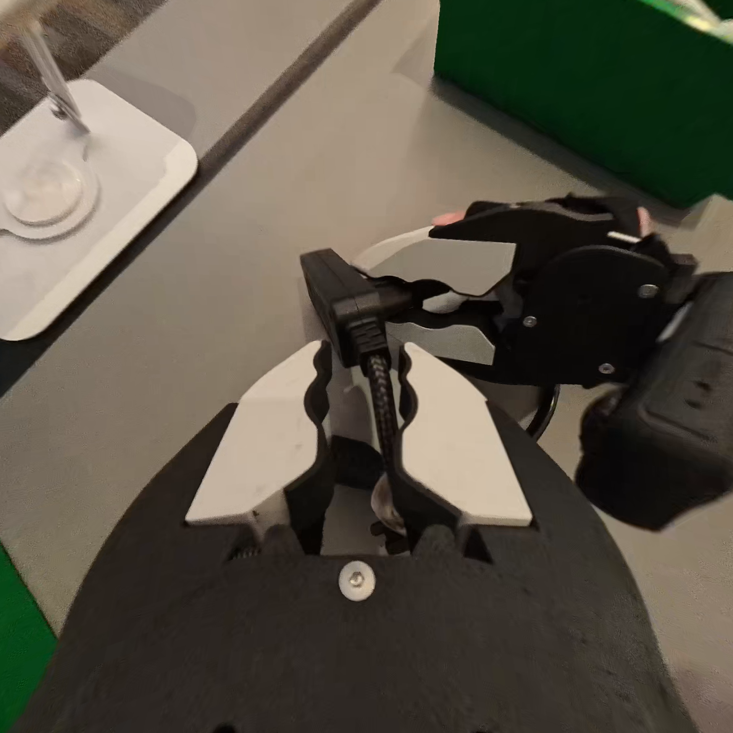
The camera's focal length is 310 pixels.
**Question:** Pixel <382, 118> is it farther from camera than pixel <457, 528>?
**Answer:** yes

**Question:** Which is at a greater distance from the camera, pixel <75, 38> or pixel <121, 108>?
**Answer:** pixel <75, 38>

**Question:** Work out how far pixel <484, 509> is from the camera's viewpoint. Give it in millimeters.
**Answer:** 64 mm

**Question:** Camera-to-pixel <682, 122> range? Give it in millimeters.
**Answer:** 220 mm

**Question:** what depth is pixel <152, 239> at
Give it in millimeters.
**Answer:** 268 mm

